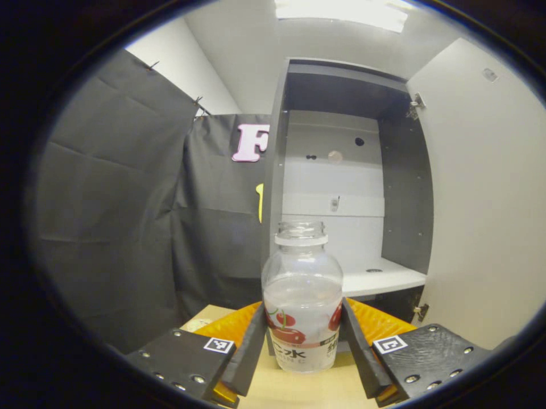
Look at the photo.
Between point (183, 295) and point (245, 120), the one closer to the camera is point (183, 295).
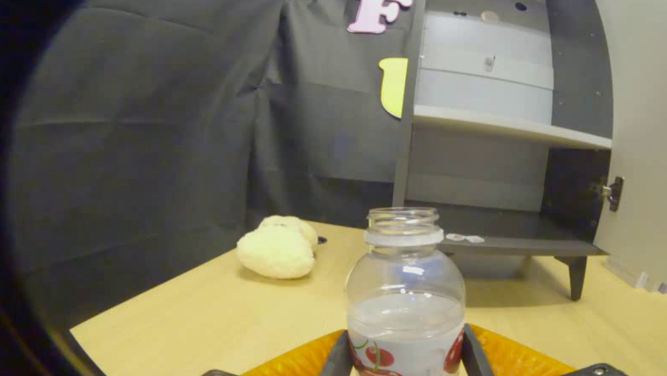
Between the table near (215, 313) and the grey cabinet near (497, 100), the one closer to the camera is the table.
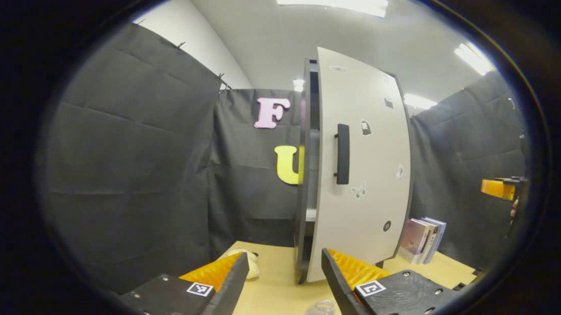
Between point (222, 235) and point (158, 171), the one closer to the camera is point (158, 171).
